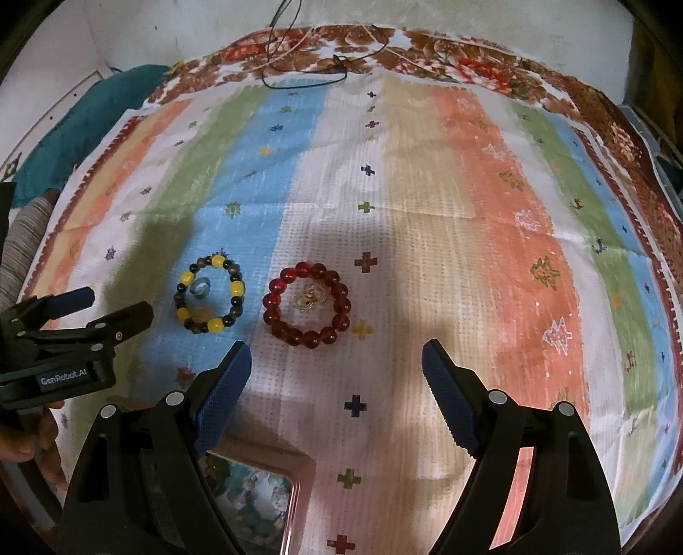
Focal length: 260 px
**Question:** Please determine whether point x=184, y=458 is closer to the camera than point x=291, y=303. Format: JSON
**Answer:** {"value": true}

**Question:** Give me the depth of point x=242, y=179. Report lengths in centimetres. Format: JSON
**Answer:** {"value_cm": 28.4}

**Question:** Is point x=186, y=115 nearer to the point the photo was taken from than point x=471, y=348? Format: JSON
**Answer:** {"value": false}

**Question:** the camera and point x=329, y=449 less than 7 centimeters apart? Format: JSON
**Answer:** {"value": false}

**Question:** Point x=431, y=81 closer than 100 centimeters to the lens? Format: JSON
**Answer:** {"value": true}

